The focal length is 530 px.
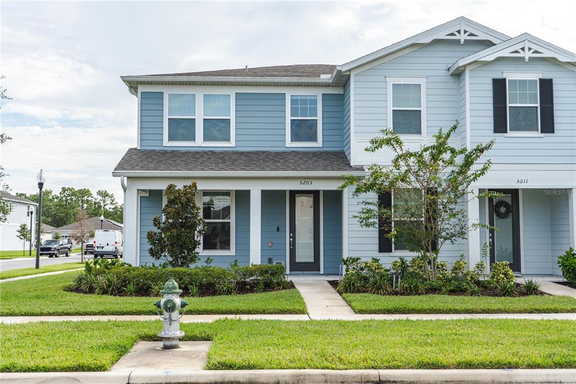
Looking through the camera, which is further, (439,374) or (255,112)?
(255,112)

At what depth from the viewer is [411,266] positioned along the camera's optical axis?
1332 cm

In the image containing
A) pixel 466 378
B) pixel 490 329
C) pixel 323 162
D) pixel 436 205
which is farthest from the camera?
pixel 323 162

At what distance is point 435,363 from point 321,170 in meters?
8.58

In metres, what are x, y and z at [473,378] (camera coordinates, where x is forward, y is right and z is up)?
(5.73, 2.02, -2.03)

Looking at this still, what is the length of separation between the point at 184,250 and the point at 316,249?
4.48m

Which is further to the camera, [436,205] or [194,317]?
[436,205]

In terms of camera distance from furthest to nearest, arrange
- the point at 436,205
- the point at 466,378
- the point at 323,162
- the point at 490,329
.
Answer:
the point at 323,162 > the point at 436,205 > the point at 490,329 > the point at 466,378

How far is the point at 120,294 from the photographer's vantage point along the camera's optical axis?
37.2 feet

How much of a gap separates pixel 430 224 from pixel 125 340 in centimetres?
772

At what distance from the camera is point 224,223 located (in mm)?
15516

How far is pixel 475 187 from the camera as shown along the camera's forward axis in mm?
14219

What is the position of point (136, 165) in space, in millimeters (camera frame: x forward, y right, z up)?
(14055, -4038, 714)

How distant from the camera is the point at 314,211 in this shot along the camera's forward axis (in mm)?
15648

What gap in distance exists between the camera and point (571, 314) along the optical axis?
369 inches

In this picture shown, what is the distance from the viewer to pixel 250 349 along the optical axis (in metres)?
6.46

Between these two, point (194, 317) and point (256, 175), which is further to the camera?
point (256, 175)

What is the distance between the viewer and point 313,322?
27.0ft

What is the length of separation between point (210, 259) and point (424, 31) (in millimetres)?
8547

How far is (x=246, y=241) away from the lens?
1543 cm

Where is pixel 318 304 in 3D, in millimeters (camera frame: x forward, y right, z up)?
(10273, 588, -2204)

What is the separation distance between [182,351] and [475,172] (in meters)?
9.72

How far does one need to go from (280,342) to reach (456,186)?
6.97 meters
